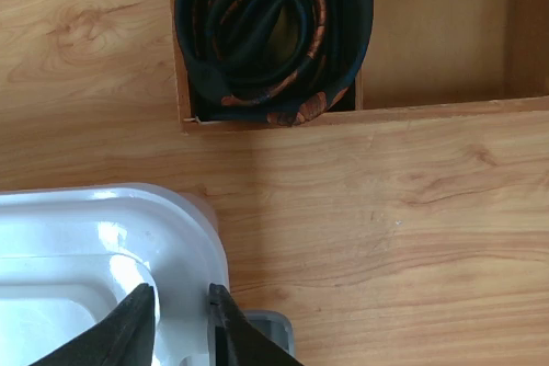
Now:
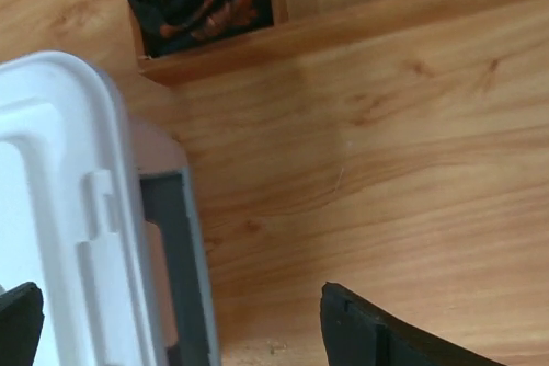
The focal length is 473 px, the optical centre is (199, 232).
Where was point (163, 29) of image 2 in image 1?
[226, 99]
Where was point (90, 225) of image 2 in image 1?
out of view
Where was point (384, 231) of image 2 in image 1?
[419, 314]
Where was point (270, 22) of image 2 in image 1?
[350, 108]
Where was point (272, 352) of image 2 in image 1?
out of view
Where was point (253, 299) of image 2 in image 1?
hidden
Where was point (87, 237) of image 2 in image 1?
out of view
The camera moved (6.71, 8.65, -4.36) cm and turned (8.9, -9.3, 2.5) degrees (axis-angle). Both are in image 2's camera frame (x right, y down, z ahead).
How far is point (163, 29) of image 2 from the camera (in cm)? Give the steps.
In image 1: (226, 99)
Lens distortion: small
Corrected for the turn = (226, 99) rotated by (-8.9, 9.3, -2.5) degrees = (298, 171)
Parallax in y = 171 − 29 = 142 px
Pixels from centre = 171 − 232 = -61 px
Depth = (focal length × move down − pixels from centre × move ahead) ÷ parallax = (473 × 8.65 − (-61) × (-4.36)) ÷ 142 = (4091.45 − 265.96) ÷ 142 = 3825.49 ÷ 142 = 26.9 cm
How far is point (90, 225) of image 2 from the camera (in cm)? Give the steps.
In image 1: out of view, so can't triangulate
Estimated depth ≈ 19.0 cm
